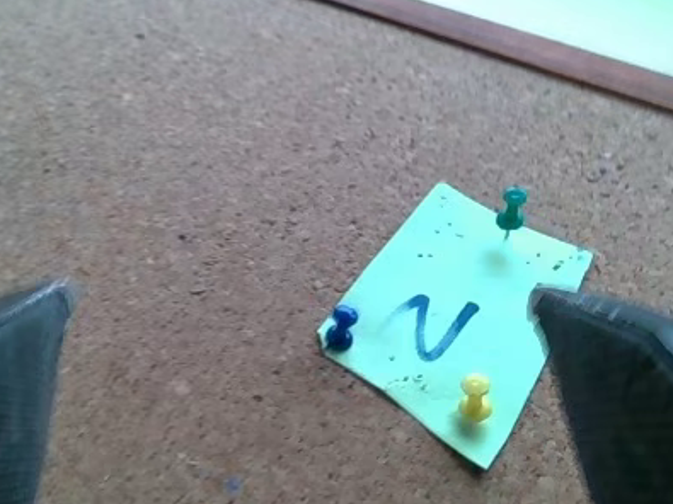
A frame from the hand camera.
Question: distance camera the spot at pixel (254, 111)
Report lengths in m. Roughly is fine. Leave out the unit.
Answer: 0.24

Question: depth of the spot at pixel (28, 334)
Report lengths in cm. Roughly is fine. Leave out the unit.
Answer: 8

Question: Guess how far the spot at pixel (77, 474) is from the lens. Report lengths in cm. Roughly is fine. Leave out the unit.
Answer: 15

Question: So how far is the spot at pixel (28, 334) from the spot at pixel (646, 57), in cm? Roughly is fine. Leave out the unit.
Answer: 25

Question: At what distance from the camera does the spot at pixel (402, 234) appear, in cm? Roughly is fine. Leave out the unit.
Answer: 20

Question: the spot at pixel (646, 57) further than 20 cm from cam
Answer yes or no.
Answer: yes

